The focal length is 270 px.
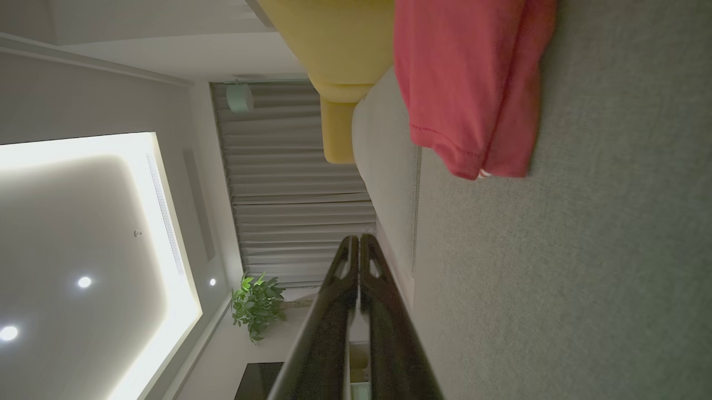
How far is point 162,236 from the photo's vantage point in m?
2.906

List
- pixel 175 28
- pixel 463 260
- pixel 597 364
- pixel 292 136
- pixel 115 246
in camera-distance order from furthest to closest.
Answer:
1. pixel 292 136
2. pixel 115 246
3. pixel 175 28
4. pixel 463 260
5. pixel 597 364

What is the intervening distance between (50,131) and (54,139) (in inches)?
1.96

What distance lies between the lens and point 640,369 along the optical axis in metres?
0.104

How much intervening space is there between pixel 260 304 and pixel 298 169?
173.7 centimetres

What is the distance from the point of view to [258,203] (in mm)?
3699

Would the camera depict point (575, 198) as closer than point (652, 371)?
No

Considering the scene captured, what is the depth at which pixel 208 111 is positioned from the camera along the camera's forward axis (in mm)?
3231

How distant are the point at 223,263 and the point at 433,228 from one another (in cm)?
412.0

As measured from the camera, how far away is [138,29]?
1438 mm

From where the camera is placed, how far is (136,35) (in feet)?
4.748

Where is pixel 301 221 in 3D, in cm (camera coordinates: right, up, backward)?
(-77.0, 0.6, -381.8)

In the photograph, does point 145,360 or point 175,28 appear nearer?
point 175,28

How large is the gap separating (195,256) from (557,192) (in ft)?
12.512

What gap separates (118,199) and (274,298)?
186.3 cm

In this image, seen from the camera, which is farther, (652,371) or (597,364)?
(597,364)

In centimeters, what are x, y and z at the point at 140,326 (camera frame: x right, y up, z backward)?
(-205.3, -99.5, -254.7)

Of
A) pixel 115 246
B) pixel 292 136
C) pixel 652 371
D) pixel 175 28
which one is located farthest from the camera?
pixel 292 136

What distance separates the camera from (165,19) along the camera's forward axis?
1428mm

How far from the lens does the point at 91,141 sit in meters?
1.975

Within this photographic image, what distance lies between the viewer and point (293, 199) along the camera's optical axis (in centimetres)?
370.6

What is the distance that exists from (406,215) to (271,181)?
10.749 ft

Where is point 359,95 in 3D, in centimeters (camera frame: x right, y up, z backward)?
(1.6, 83.4, -180.0)
